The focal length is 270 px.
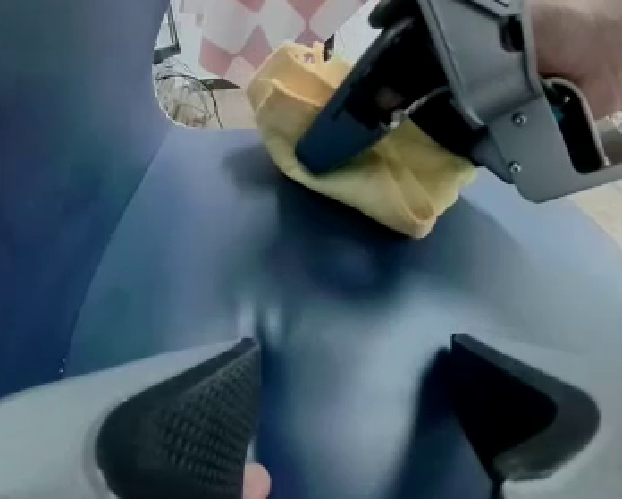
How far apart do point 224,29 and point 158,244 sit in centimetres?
37.5

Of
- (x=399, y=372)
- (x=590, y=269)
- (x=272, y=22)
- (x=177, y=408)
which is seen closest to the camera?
(x=177, y=408)

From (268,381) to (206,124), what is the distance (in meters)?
1.183

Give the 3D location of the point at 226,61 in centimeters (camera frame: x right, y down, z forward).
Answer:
(-14.9, -29.6, 37.1)

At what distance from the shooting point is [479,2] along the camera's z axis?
0.193 feet

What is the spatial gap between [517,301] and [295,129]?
0.169m

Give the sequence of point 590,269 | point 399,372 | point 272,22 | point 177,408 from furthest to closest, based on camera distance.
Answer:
point 272,22 > point 590,269 > point 399,372 > point 177,408

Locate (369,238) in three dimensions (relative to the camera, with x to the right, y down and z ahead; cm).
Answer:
(3.5, -0.6, 16.1)

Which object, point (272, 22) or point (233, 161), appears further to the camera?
point (272, 22)

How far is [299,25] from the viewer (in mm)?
291

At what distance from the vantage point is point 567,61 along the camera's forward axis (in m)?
0.071

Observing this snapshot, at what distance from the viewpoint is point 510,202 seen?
7.32 inches

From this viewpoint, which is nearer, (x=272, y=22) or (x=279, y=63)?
(x=279, y=63)

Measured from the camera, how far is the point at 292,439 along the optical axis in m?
0.095

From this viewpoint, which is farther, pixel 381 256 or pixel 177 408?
pixel 381 256

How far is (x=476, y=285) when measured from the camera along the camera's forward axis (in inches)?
5.39

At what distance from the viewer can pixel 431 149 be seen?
0.140 metres

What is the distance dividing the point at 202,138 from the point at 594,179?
29.3 centimetres

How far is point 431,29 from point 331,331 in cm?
13.6

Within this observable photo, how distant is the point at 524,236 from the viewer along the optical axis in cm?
16.0

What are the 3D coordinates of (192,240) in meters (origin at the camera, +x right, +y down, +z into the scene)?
(-0.070, -0.004, 0.157)

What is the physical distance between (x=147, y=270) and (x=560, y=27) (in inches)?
9.52

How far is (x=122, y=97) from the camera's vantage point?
0.498 ft
